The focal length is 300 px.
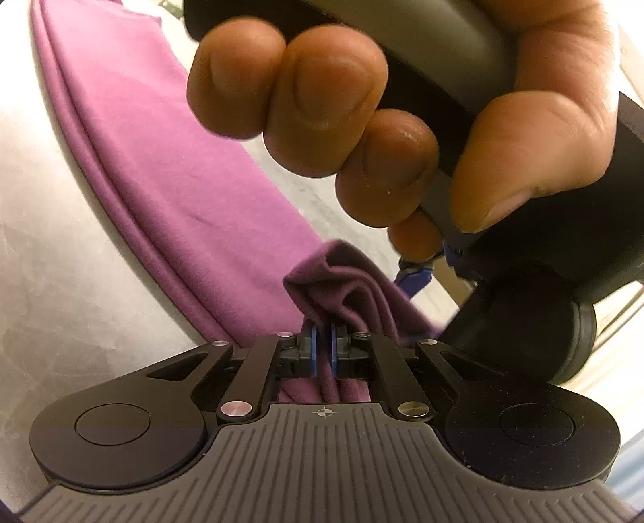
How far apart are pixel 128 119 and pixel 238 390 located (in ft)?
0.792

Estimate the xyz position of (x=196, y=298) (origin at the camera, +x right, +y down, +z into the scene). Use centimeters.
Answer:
(-7.4, 2.3, 15.5)

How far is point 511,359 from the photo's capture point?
3.63 inches

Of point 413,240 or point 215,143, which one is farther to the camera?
point 215,143

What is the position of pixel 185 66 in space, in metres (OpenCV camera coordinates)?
(-0.224, -0.297, 0.361)

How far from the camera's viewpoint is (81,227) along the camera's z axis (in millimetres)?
119

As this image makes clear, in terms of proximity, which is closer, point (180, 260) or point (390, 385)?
point (390, 385)

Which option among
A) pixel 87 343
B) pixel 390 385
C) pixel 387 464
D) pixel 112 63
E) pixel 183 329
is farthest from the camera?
pixel 112 63

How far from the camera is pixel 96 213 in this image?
0.132 m

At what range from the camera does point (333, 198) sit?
42.9 cm

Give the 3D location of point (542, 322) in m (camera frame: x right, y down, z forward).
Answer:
(0.074, 0.023, 0.084)

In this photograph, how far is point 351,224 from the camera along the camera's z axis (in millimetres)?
411

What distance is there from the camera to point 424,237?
0.343 feet

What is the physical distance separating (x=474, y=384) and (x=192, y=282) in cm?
14.6

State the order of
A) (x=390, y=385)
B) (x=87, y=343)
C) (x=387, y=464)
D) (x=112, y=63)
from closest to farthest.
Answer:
(x=387, y=464) < (x=390, y=385) < (x=87, y=343) < (x=112, y=63)

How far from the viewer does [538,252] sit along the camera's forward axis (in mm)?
86

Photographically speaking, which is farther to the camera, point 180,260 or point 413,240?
point 180,260

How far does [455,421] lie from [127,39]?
480mm

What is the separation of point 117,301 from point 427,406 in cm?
13.6

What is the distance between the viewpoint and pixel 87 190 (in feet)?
0.438

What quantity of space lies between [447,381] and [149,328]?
129mm

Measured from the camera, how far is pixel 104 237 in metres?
0.130

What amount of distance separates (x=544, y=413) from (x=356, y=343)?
6.5cm
